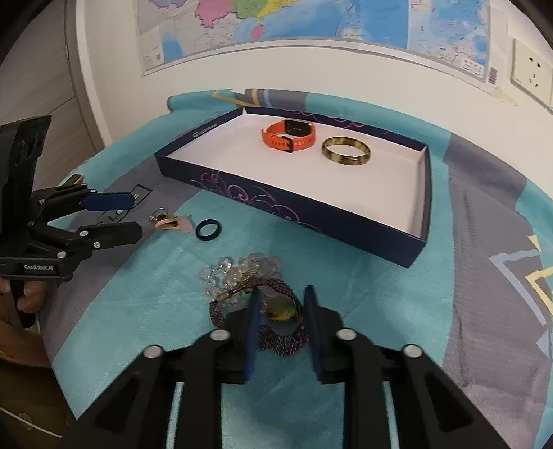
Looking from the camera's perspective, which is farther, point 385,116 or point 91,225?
point 385,116

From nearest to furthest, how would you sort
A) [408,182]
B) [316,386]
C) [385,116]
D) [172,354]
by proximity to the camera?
[172,354]
[316,386]
[408,182]
[385,116]

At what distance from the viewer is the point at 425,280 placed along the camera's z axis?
0.13 meters

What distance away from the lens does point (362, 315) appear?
12.2 centimetres

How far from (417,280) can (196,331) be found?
15.7 cm

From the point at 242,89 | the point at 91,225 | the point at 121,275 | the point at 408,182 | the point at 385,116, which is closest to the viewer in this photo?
the point at 91,225

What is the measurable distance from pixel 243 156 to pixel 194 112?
1.098ft

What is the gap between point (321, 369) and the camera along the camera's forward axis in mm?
60

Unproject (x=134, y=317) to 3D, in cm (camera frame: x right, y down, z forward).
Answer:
(-10.4, 6.6, 12.6)

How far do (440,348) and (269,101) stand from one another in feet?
1.48

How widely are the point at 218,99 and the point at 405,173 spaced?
1.402 feet

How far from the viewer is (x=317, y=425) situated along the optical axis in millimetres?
77

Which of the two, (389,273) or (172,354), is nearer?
(172,354)

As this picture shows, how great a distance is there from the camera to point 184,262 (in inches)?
6.30

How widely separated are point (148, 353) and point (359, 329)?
0.11 m

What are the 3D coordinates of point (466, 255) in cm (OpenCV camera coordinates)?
(17.1, 2.4, 14.2)

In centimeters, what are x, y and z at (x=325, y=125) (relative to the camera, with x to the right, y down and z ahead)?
(6.9, -14.3, 29.0)

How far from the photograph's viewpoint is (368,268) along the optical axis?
14.6cm

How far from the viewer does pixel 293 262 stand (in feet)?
0.51

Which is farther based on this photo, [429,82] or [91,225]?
[429,82]

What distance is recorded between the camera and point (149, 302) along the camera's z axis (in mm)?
136

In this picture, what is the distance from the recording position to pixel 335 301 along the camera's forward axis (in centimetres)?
13.1

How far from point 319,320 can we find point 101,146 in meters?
1.59
